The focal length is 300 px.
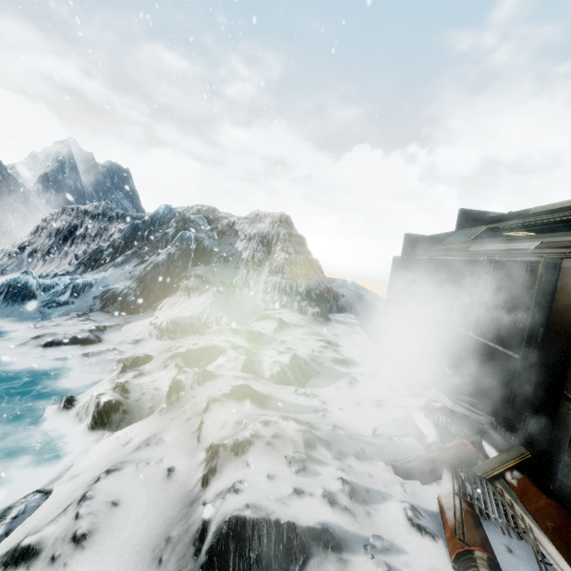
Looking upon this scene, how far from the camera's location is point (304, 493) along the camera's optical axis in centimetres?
286

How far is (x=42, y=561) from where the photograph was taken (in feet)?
8.95

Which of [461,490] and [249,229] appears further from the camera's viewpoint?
[249,229]

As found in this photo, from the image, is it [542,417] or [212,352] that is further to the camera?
[212,352]

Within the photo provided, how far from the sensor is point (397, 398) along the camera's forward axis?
5541 mm

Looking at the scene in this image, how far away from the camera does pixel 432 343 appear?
7.02 meters

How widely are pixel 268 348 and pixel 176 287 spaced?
6.96m

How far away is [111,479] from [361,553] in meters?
2.88

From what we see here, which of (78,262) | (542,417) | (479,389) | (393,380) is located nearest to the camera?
(542,417)

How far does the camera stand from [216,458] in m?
3.28

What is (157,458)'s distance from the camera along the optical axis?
3.80 meters

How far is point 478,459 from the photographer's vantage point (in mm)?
3858

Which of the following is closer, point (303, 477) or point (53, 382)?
point (303, 477)

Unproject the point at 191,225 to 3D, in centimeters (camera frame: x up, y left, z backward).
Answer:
(339, 535, -1686)

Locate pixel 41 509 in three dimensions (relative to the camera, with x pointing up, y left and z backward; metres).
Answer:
(-2.63, 2.87, -3.47)

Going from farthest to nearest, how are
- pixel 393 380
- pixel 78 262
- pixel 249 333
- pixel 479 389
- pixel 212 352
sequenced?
pixel 78 262 > pixel 249 333 > pixel 212 352 > pixel 393 380 > pixel 479 389

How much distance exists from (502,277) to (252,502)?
4925mm

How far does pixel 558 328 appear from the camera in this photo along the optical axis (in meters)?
3.97

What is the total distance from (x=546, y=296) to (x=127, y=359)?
865 cm

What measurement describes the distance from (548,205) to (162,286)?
45.8ft

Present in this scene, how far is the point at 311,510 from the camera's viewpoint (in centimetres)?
272

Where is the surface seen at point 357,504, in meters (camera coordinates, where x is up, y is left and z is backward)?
(-2.16, -0.70, -2.91)

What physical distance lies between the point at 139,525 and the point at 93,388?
449cm
